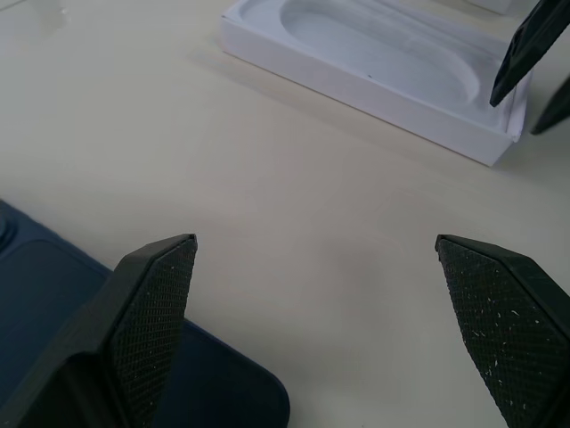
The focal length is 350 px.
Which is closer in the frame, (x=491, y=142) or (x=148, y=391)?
(x=148, y=391)

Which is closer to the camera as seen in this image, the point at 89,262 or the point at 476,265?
the point at 476,265

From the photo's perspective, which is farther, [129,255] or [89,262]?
[89,262]

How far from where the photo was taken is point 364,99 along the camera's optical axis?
0.21 metres

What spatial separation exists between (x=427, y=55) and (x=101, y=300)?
0.26 meters

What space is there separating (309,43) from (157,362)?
218mm

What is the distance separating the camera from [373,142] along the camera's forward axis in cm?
20.2

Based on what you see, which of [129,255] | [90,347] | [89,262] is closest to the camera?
[90,347]

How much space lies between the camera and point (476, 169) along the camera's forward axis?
8.06 inches

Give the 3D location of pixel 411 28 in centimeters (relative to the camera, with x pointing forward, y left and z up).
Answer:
(25.0, -9.1, 13.4)

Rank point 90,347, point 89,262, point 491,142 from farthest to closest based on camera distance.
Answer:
point 491,142 → point 89,262 → point 90,347

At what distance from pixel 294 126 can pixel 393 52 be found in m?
0.11

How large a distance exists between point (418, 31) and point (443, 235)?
0.687ft

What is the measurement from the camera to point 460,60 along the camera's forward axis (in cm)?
23.9

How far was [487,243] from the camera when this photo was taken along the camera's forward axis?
8.6 cm

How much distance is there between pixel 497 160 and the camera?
211 mm

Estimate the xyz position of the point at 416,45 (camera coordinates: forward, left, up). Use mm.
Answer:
(247, -93, 121)

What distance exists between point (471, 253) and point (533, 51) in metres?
0.15

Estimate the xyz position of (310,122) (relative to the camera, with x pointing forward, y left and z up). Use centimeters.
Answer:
(20.3, -1.4, 5.4)

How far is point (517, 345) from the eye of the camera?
2.62 inches

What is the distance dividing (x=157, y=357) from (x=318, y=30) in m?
0.24

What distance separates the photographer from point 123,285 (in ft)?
0.22

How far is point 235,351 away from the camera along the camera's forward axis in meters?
0.11
